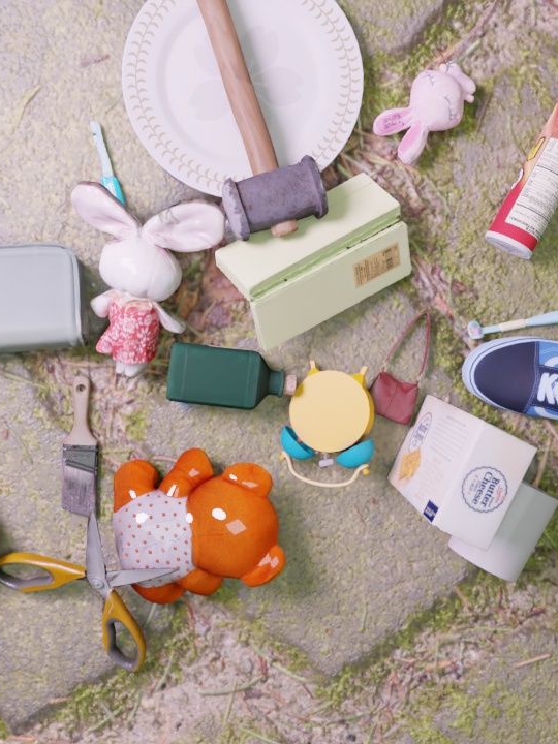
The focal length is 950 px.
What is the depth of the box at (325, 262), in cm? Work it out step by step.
Opposite edges: (238, 290), (399, 204)
Actual span: about 18.4 cm
Span in pixels = sqrt((399 - 238)^2 + (290 - 204)^2) = 183 px
Depth = focal length * actual span / span in pixels = 950 * 18.4 / 183 = 95.5 cm
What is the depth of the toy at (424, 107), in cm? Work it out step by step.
Opposite edges: (397, 156), (473, 81)
Actual span: about 10.9 cm
Span in pixels = sqrt((473 - 397)^2 + (156 - 81)^2) = 107 px
Depth = focal length * actual span / span in pixels = 950 * 10.9 / 107 = 96.8 cm
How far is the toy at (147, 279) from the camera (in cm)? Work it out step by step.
Opposite edges: (117, 200), (117, 373)
Actual span: about 17.3 cm
Span in pixels = 373 - 200 = 173 px
Depth = focal length * actual span / span in pixels = 950 * 17.3 / 173 = 95.0 cm
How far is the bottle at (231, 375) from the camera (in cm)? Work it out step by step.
Opposite edges: (168, 369), (297, 385)
Actual span: about 13.4 cm
Span in pixels = sqrt((297 - 168)^2 + (385 - 369)^2) = 130 px
Depth = focal length * actual span / span in pixels = 950 * 13.4 / 130 = 97.9 cm
